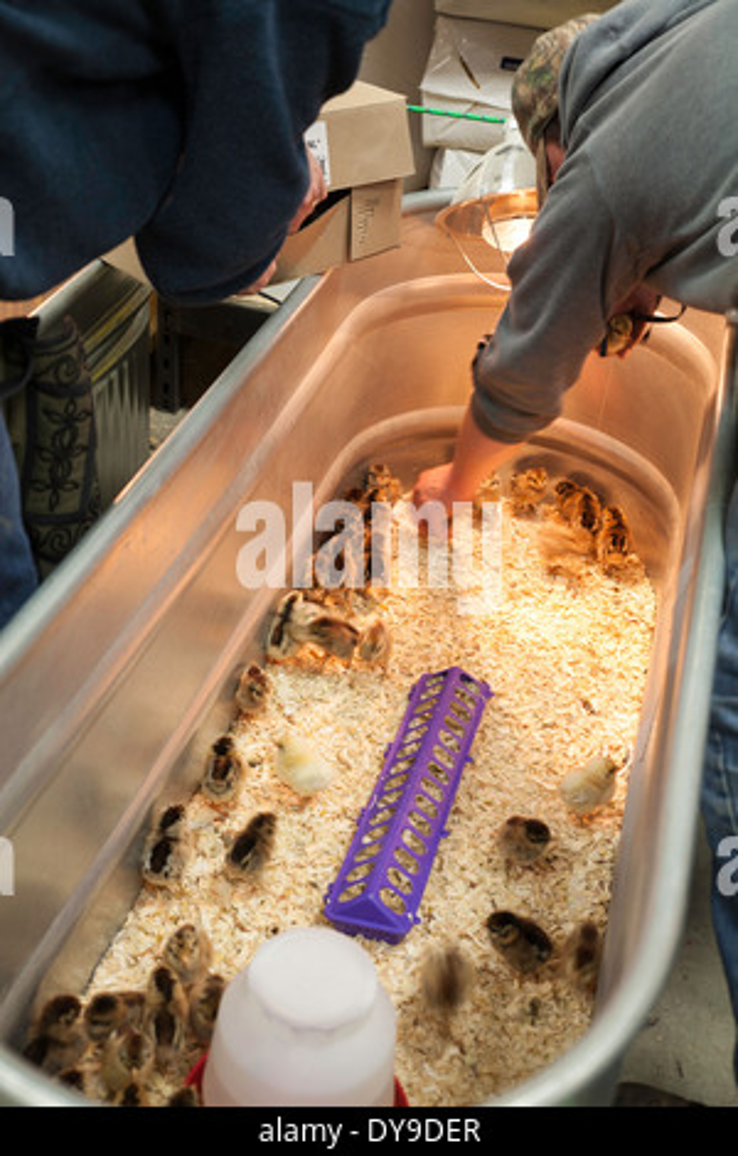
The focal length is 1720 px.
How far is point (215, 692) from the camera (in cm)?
204.3
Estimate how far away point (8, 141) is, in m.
1.374
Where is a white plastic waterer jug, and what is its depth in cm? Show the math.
Location: (303, 1029)
Endpoints: (202, 1095), (377, 977)
Apparent size = √((377 - 202)² + (1095 - 977)²) = 211 px
Real size ≈ 17.0 cm
Depth = focal length × real size / apparent size = 1720 × 17.0 / 211 = 138.6 cm
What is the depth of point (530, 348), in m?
1.905
